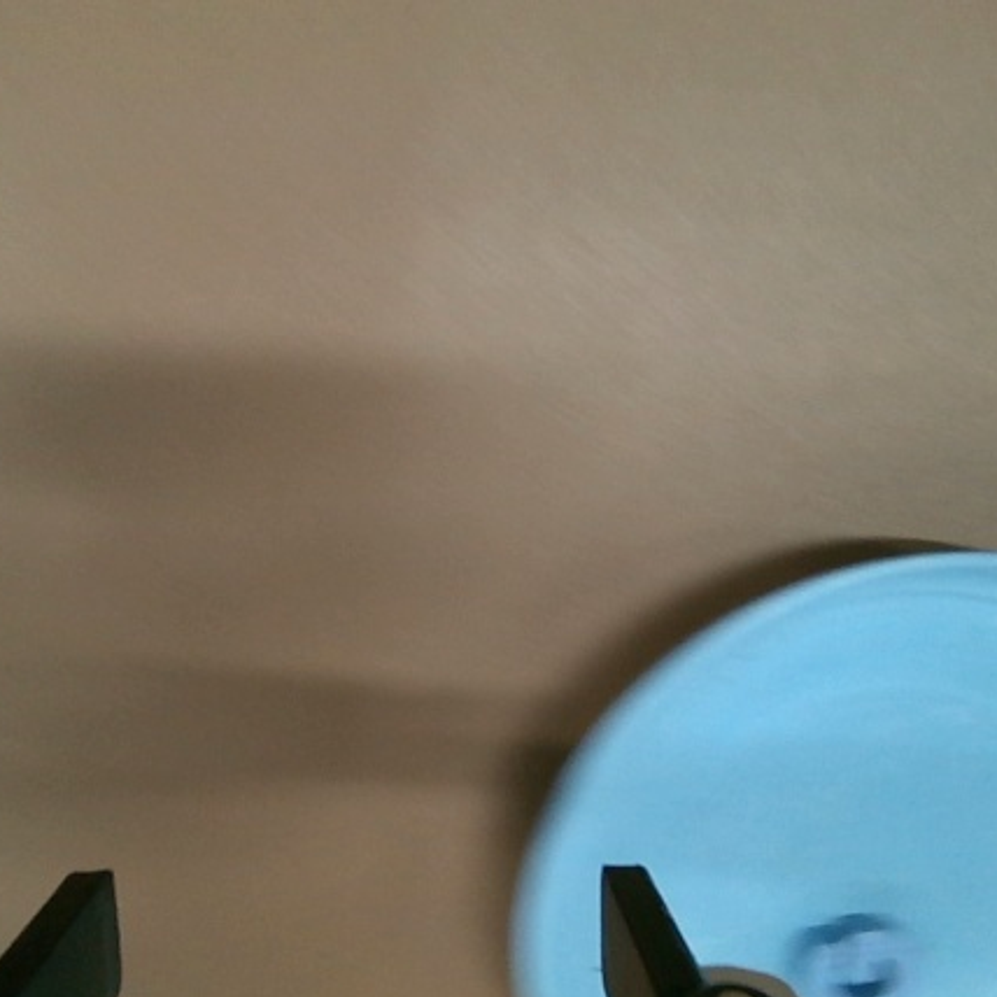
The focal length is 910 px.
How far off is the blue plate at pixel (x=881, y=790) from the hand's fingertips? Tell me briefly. That's about 0.153 m.
